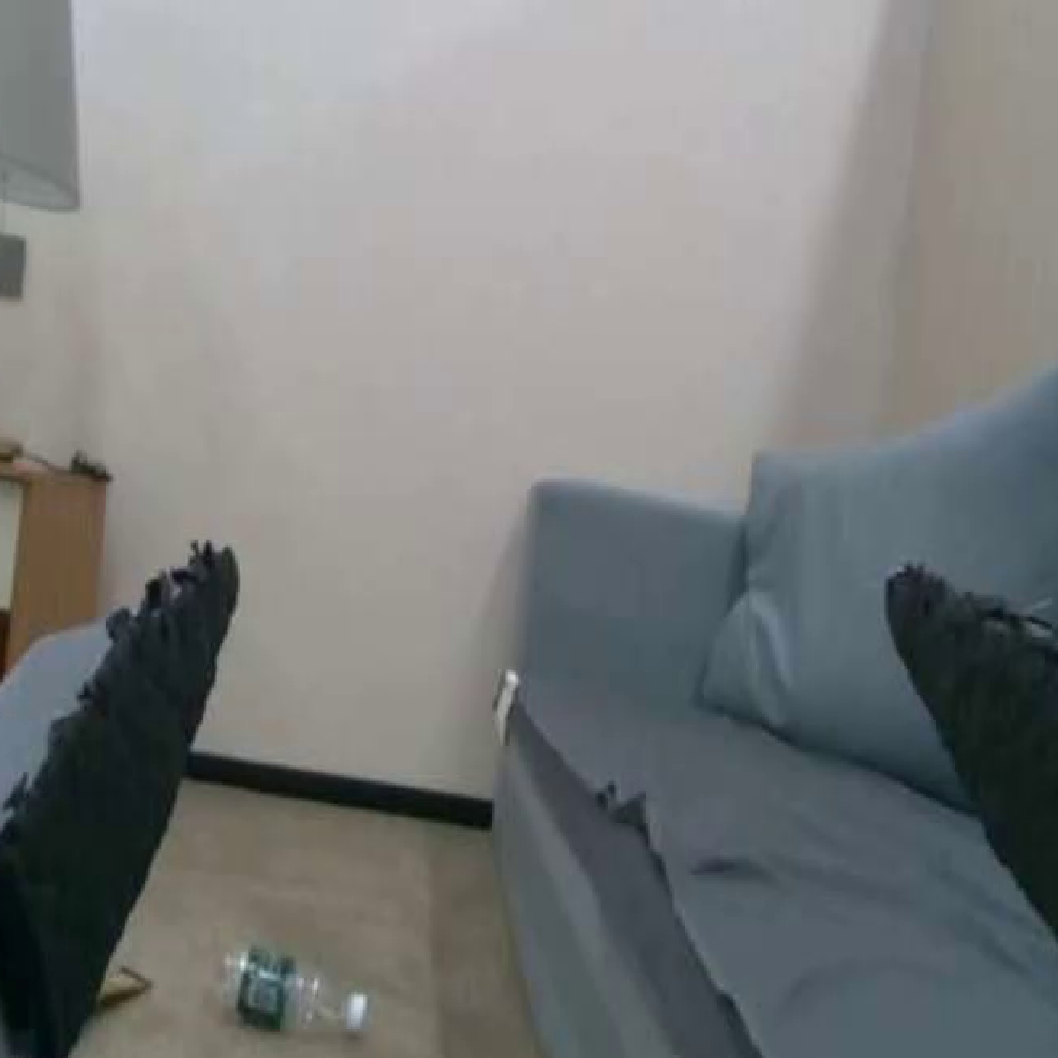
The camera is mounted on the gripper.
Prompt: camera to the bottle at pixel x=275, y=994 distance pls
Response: 931 millimetres

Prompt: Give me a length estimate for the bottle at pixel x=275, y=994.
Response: 172 millimetres

